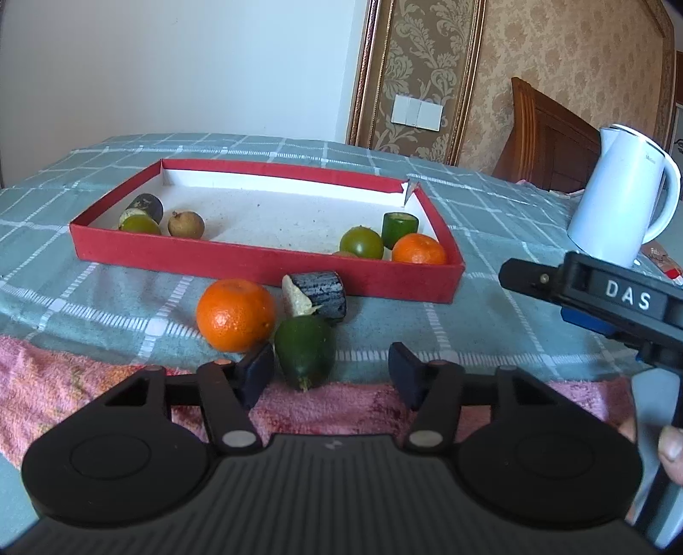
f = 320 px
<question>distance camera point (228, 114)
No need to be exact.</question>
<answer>~0.81 meters</answer>
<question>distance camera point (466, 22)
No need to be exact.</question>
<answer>~0.73 meters</answer>
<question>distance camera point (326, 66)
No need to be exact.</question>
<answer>~0.81 meters</answer>
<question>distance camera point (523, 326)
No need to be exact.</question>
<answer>~0.22 meters</answer>
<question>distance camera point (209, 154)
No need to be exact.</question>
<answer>~0.49 meters</answer>
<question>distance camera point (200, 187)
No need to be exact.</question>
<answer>~0.35 meters</answer>
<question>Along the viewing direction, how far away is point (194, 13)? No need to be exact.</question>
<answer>~0.60 meters</answer>
